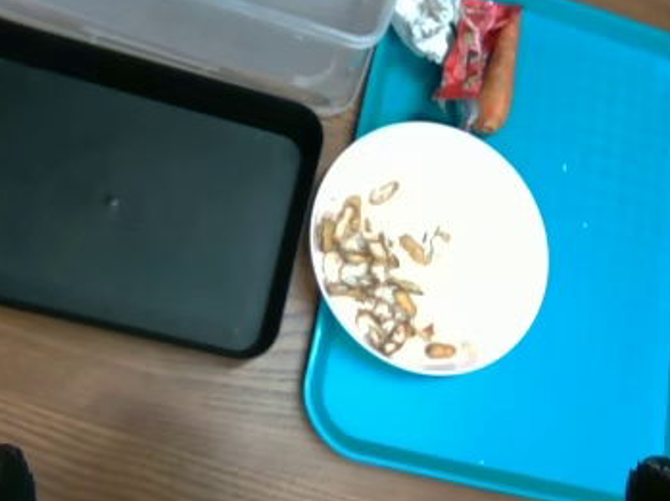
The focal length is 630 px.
quick one: does the black tray at (89, 185) move right or left to get to the red wrapper? Right
Is the black tray at (89, 185) positioned on the right or on the left of the white bowl at (465, 194), as seen in the image? Left
Is the white bowl at (465, 194) skinnier than 10 centimetres? No
Compared to the red wrapper, which way vertically is the white bowl at (465, 194) in the image, down or up? Down
